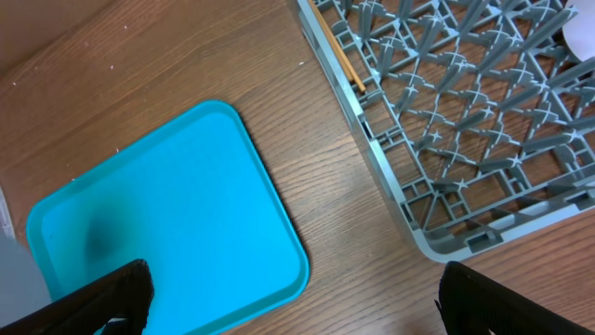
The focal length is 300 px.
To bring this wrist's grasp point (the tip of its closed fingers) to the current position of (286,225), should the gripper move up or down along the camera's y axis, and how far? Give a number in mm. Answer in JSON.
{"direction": "down", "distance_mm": 46}

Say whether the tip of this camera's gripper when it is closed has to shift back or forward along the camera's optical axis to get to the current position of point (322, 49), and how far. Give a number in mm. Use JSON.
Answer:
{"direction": "forward", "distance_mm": 224}

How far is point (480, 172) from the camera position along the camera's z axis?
1.178 ft

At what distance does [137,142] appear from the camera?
46.0cm

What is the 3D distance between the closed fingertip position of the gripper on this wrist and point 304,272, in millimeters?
324

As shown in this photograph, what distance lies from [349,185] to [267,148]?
0.413ft

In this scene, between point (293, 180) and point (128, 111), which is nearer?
point (293, 180)

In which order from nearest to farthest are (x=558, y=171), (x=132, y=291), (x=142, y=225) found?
(x=132, y=291) < (x=558, y=171) < (x=142, y=225)

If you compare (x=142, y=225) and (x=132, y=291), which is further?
(x=142, y=225)

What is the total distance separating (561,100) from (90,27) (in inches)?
27.41

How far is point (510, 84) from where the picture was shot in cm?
35.8

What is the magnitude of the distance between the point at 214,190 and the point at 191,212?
0.050m

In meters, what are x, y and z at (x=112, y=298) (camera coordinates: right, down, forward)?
(-0.046, 0.033, 0.076)

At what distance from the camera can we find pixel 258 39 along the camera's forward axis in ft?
1.450

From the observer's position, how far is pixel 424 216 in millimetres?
376

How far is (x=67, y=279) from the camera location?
48.8cm

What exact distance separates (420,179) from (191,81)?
1.177 feet

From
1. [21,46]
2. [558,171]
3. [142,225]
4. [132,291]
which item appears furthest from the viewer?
[21,46]

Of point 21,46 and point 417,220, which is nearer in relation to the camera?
point 417,220

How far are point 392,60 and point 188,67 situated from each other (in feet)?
0.988

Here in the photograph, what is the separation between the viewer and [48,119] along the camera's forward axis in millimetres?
518

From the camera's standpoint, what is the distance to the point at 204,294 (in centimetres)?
43.7

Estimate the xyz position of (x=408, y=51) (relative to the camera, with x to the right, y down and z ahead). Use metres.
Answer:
(0.143, -0.144, 0.377)

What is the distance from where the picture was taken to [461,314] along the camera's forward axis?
0.276ft

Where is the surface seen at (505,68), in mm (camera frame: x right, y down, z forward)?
(256, -119, 363)

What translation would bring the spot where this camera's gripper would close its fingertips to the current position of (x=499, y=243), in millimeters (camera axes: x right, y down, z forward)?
(187, 35, 177)

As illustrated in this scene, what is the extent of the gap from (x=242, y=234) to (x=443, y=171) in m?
0.280
